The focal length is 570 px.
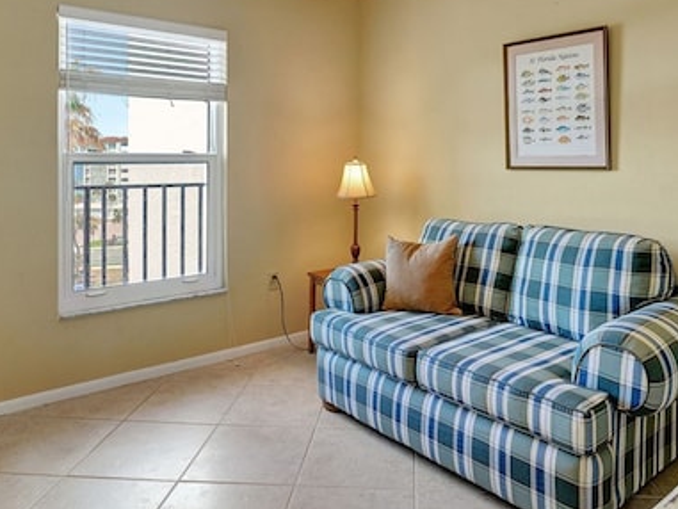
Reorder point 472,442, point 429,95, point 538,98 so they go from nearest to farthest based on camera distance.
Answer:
point 472,442 → point 538,98 → point 429,95

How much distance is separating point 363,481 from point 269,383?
1154 mm

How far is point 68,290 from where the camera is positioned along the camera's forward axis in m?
3.18

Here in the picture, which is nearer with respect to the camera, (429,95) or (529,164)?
(529,164)

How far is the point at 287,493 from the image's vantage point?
89.2 inches

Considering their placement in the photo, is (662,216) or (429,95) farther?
(429,95)

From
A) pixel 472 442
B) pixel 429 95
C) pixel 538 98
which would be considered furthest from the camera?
pixel 429 95

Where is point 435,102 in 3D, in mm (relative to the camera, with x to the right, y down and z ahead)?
(625, -983, 3540)

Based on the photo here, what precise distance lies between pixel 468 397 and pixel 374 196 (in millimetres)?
2174

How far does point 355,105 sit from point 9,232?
2.32 m

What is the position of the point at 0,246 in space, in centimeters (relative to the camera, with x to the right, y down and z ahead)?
(-165, -5, 295)

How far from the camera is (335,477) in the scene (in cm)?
236

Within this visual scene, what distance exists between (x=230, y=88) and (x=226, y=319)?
147 cm

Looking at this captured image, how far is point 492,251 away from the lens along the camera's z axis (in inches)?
112

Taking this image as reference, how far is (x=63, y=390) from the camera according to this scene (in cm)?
321

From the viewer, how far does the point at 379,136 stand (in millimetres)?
3984

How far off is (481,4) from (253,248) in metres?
2.08

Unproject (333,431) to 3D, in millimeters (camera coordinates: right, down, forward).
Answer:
(-14, 827, 2757)

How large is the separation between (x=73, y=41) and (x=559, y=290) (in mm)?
2761

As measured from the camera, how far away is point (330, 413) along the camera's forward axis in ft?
9.67

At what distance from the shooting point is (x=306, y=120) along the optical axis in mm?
3902

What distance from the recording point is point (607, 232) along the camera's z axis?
2.66 m

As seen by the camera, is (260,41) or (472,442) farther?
(260,41)
